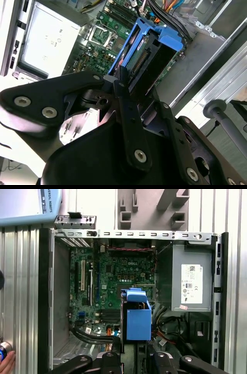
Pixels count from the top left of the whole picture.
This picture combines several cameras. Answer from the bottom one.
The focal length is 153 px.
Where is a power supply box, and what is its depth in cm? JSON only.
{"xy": [179, 255], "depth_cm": 30.2}
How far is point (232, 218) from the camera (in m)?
0.457
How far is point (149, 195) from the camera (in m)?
0.449
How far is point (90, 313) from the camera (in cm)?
44.1
